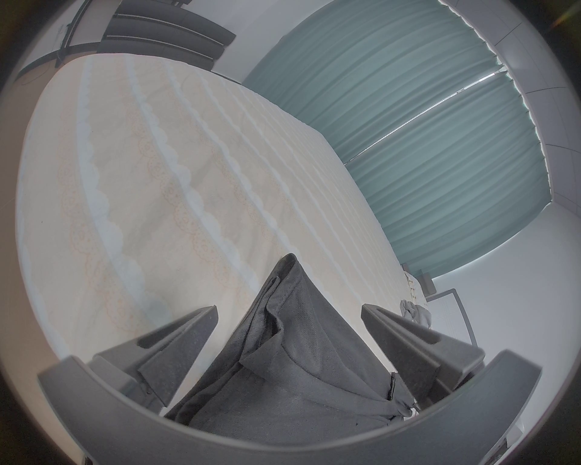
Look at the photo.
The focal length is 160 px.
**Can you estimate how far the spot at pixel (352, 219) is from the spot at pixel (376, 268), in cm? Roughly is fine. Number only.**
20

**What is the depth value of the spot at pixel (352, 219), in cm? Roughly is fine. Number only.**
52

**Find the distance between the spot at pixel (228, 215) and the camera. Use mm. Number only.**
156

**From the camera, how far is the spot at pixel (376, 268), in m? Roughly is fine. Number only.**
0.50

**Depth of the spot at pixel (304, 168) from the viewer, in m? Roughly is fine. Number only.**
0.39

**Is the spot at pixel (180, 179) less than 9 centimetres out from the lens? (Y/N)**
N

